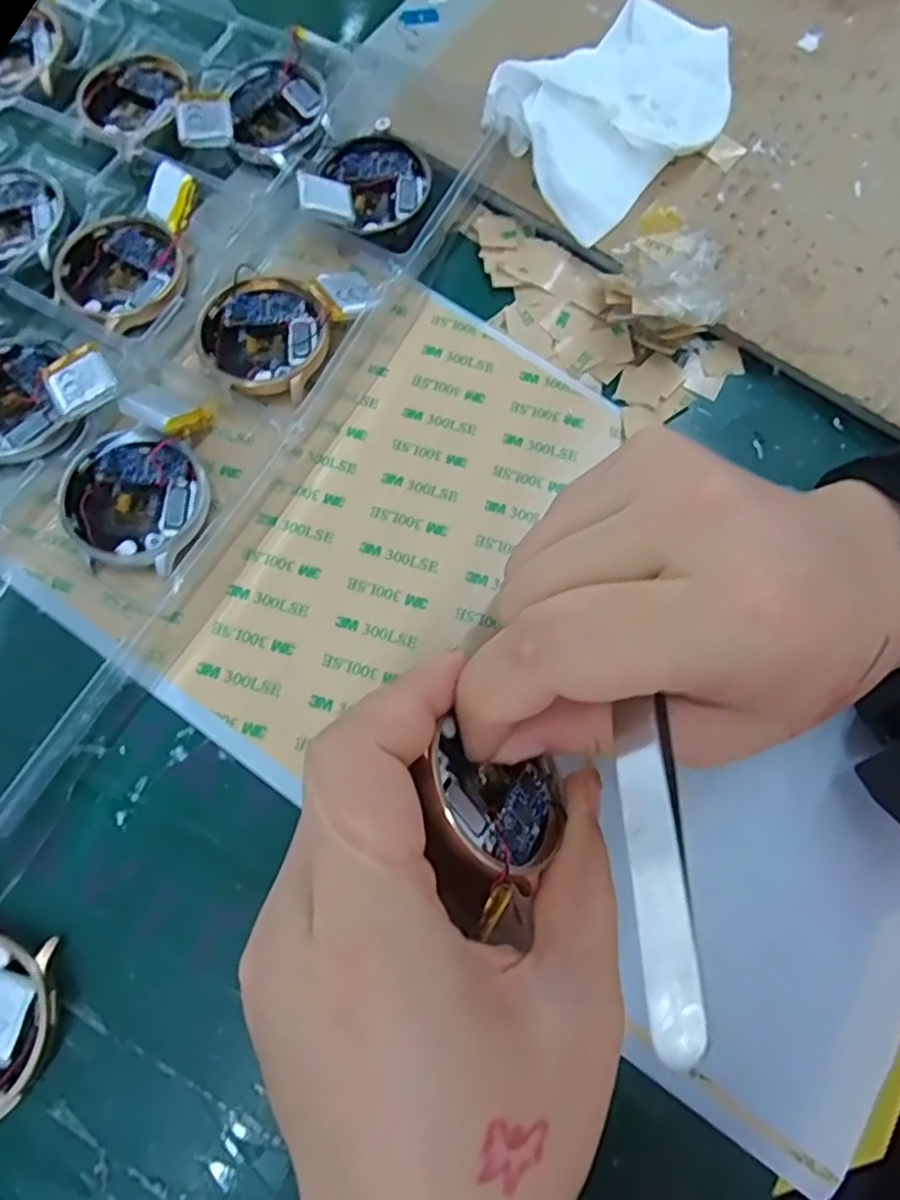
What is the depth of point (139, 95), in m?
0.265
